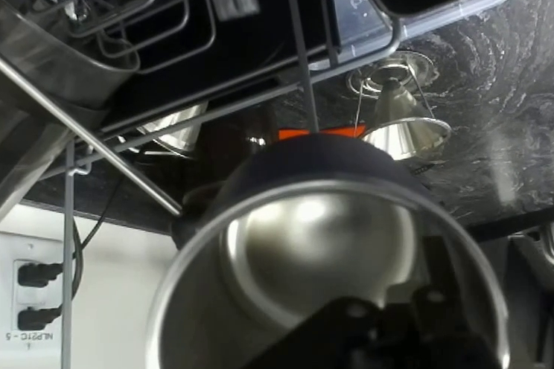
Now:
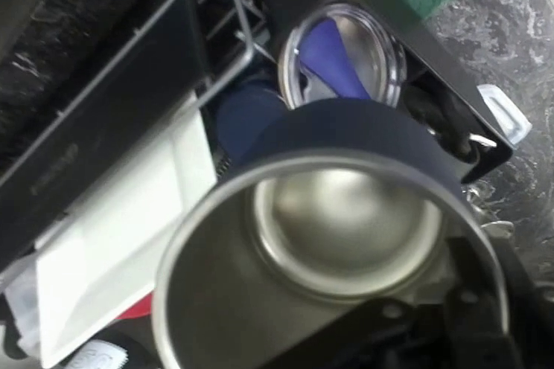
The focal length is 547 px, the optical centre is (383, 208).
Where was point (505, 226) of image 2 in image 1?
[439, 128]
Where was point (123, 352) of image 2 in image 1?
out of view
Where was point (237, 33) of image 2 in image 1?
out of view
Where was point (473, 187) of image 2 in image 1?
[410, 62]
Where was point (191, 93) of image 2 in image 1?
out of view
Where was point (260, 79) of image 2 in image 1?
out of view
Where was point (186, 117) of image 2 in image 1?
out of view
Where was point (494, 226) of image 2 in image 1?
[424, 125]
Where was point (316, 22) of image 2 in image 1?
out of view
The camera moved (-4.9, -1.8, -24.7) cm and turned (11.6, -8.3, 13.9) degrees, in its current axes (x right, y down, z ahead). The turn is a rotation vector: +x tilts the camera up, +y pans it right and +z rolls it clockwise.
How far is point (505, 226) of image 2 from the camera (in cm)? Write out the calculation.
In image 1: (439, 128)
Lens distortion: small
Corrected for the turn = (439, 128) rotated by (-11.6, 8.3, -13.9) degrees = (511, 217)
Shift in y = 217 - 226 = -9 px, too small to triangulate
Estimated depth ~ 85.7 cm
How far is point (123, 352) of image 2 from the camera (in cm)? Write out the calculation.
In image 1: out of view, so can't triangulate
Estimated depth ~ 54.3 cm
